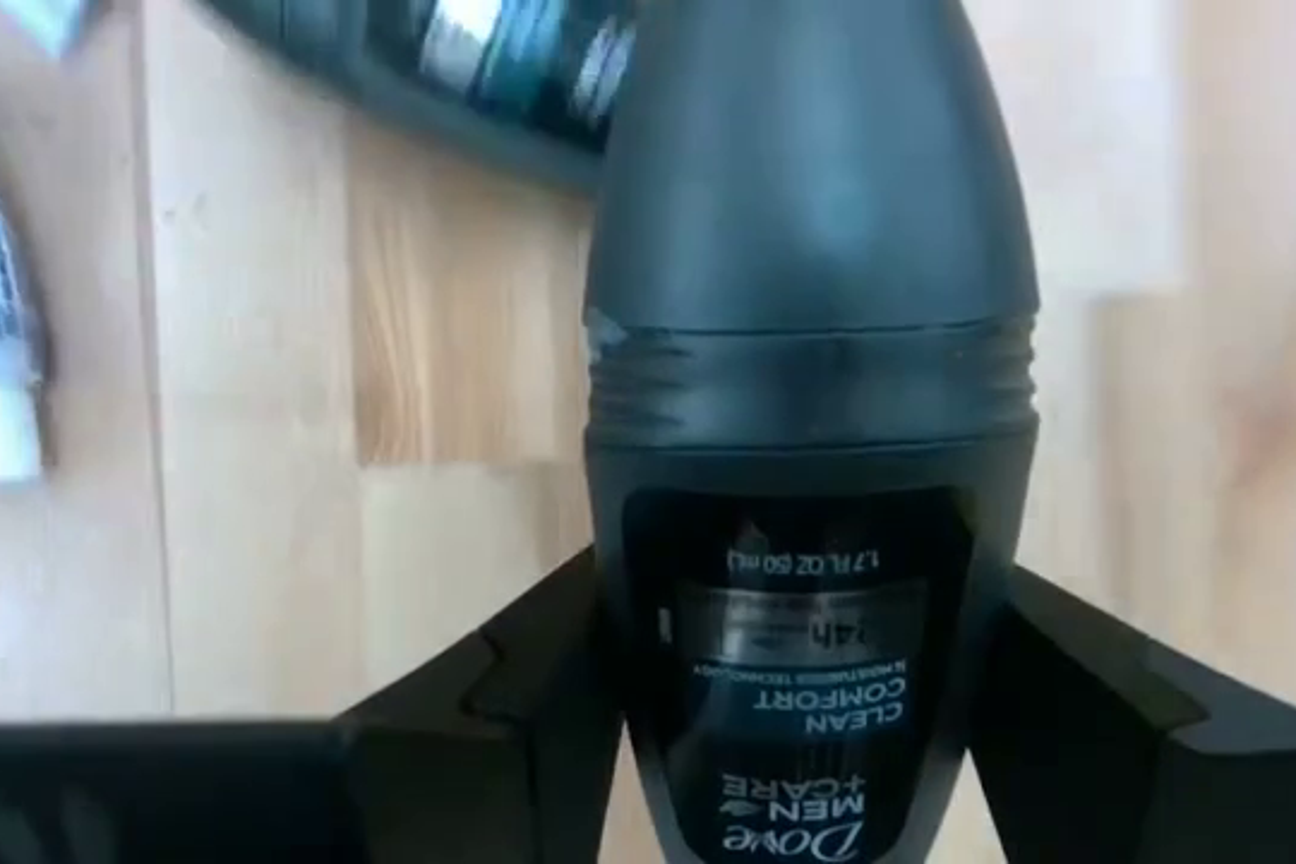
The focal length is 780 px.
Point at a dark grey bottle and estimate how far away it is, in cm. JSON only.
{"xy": [812, 303], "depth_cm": 6.3}
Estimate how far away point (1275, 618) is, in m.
0.155
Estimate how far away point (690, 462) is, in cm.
6.7
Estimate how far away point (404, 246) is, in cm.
16.4
